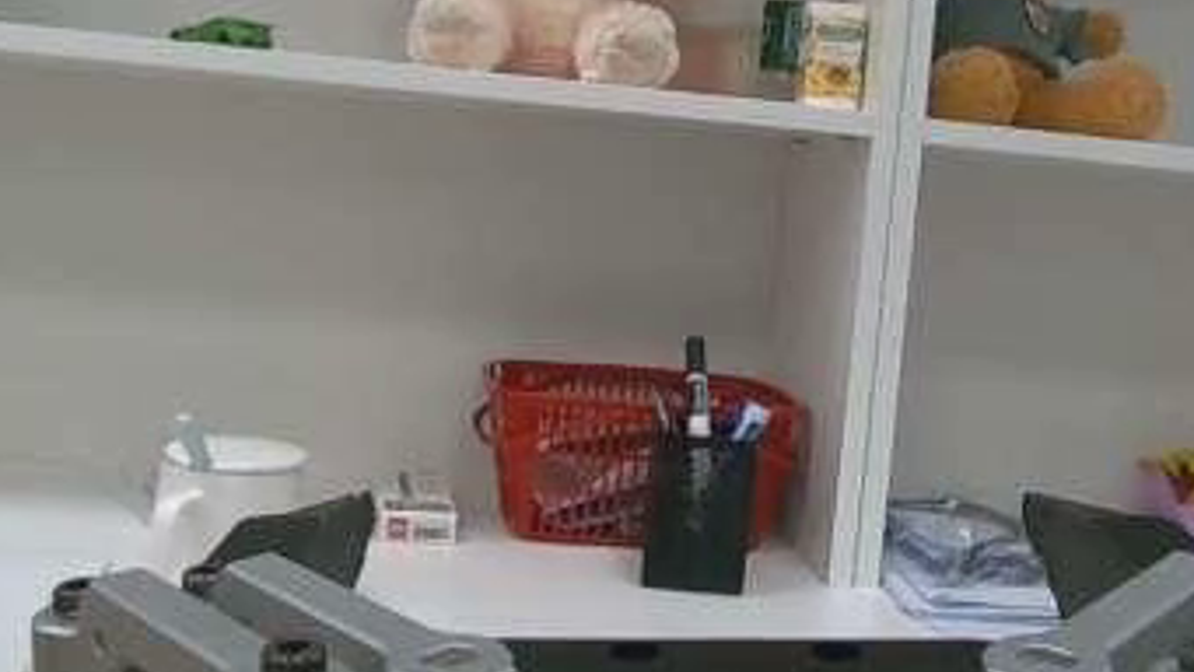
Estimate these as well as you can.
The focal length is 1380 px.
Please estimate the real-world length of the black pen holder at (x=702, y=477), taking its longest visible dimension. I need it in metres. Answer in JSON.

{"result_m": 0.104}

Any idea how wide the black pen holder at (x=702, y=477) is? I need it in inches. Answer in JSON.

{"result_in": 2.7}

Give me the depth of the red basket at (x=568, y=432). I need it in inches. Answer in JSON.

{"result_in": 40.1}

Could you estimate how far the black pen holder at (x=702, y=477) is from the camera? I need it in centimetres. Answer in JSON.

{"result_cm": 94.4}

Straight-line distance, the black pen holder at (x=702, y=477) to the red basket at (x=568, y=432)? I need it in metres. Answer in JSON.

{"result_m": 0.122}

